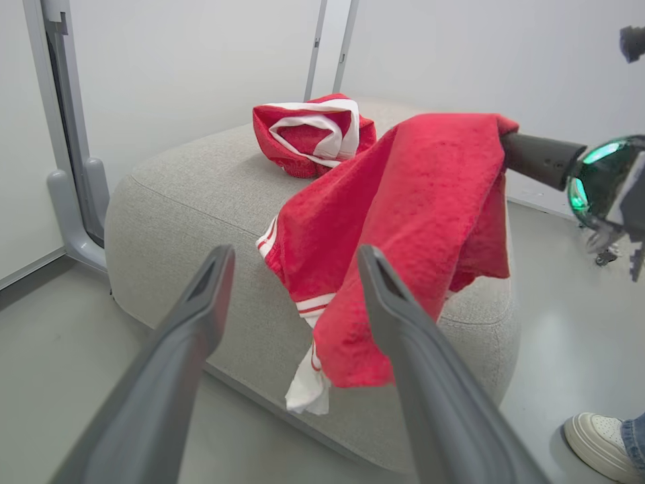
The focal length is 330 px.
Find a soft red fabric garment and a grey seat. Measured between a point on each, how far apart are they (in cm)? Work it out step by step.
Soft red fabric garment: pixel (311, 125), depth ≈ 38.1 cm
Grey seat: pixel (201, 197), depth ≈ 40.6 cm
Offset in the image plane ≈ 15.8 cm
Depth offset = 40.6 - 38.1 = 2.5 cm
Total distance = √(offset in the image plane² + depth offset²) = √(15.8² + 2.5²) = 16.0 cm
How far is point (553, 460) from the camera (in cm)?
52.9
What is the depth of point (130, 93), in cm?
68.5
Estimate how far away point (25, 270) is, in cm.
60.9
